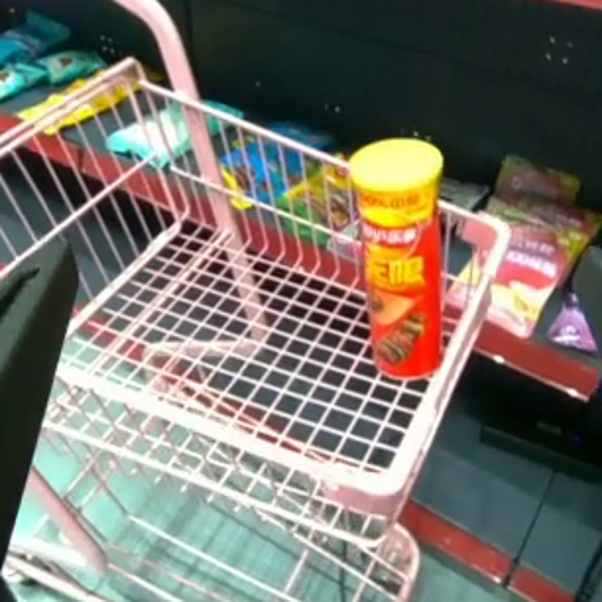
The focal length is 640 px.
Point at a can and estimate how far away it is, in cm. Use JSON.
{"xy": [402, 254], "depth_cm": 49.4}
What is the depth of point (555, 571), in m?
0.96
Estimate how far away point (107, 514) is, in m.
1.13
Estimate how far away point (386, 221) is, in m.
0.48
